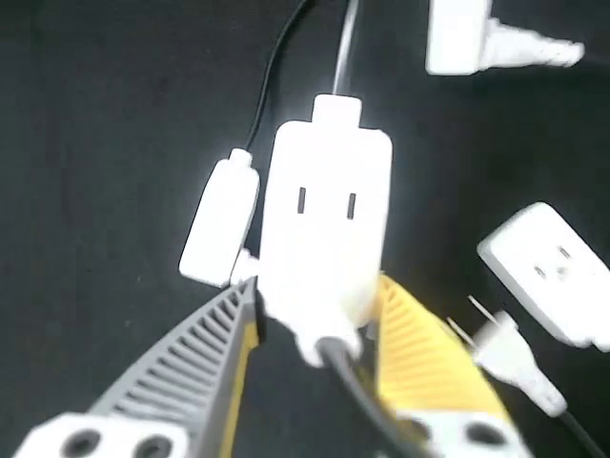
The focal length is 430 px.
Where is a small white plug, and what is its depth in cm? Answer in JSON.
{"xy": [500, 350], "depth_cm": 17.3}
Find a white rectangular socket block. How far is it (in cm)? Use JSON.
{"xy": [537, 255], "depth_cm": 16.6}
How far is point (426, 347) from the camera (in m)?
0.096
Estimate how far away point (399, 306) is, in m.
0.112
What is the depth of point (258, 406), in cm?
18.7
